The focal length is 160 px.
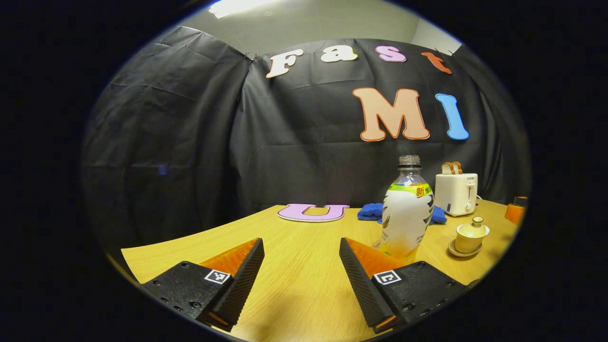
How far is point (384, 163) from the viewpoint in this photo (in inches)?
33.84

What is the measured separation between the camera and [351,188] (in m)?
0.920

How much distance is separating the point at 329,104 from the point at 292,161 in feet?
1.675

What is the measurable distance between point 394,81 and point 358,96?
361 millimetres

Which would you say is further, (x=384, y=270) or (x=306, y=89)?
(x=306, y=89)

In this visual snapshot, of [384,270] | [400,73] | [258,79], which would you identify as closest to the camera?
[384,270]

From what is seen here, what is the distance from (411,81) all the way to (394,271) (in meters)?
1.344

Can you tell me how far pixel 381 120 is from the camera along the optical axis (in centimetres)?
84.7

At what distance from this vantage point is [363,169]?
896 mm

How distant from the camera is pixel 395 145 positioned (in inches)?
32.75

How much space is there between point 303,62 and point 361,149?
97.4 cm

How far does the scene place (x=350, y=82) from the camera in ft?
2.870

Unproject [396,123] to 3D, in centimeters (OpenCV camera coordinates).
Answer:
(60.3, -37.6, 81.6)

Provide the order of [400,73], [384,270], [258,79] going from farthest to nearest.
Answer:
[258,79] > [400,73] > [384,270]

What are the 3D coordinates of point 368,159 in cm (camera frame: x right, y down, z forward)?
(39.9, -10.5, 88.5)

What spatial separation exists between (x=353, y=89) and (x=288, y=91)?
482 mm

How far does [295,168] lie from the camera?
100.9 cm

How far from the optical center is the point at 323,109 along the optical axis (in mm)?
938

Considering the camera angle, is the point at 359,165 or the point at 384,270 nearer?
the point at 384,270

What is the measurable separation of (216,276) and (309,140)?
97.1 cm

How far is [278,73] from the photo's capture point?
39.75 inches

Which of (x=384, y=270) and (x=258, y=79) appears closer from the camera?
(x=384, y=270)

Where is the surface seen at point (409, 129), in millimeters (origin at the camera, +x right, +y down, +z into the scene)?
(695, -337, 795)
